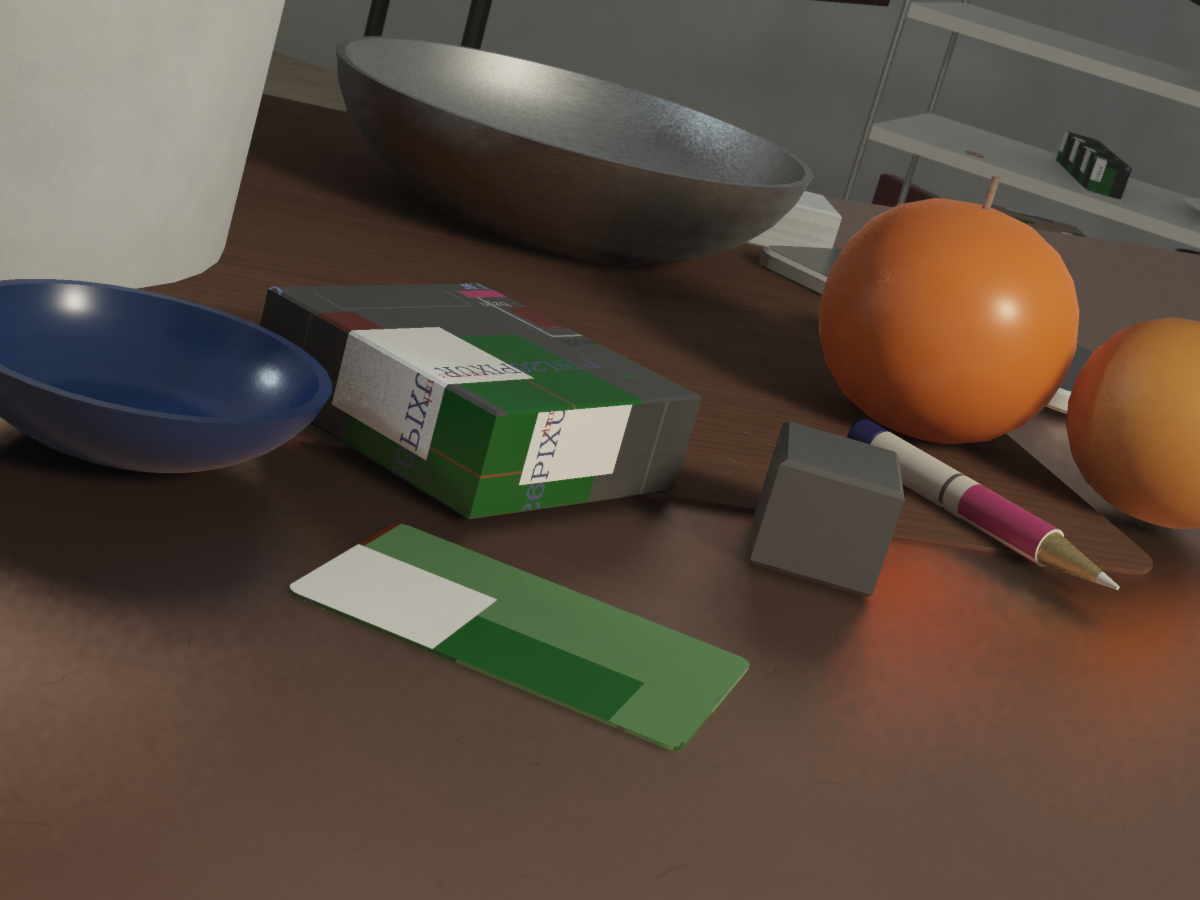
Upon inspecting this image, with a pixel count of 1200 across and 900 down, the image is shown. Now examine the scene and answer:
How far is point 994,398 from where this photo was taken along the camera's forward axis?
60.3 cm

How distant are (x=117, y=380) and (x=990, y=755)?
0.217 metres

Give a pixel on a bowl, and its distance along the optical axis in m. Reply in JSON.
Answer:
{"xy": [149, 374], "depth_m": 0.484}

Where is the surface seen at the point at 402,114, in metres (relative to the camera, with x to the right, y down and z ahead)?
(-0.067, -0.114, 0.692)

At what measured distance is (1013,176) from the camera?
2378mm

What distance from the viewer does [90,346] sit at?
1.582ft

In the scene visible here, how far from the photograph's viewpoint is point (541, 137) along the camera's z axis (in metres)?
0.834

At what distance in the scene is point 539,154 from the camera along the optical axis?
0.674 m

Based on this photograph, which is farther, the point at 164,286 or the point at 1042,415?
the point at 1042,415

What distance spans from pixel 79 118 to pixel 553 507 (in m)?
0.161

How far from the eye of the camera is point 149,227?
560 millimetres

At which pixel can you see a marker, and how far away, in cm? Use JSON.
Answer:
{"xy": [982, 507], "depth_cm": 55.9}

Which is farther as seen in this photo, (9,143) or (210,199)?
(210,199)

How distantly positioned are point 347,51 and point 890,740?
42.1 centimetres

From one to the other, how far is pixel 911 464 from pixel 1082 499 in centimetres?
7.4

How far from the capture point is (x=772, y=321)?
731mm

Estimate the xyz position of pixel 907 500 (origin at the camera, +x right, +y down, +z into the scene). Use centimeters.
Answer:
(8.6, 1.4, 57.3)

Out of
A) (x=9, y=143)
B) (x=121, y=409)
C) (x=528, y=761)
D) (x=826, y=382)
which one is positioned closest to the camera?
(x=528, y=761)

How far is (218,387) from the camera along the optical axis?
0.483 meters
